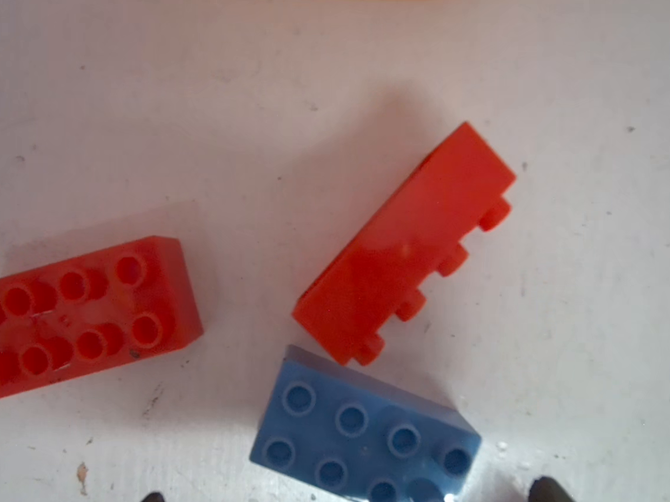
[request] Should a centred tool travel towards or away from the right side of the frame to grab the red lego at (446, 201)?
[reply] towards
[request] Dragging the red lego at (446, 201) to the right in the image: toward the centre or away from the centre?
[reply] away from the centre
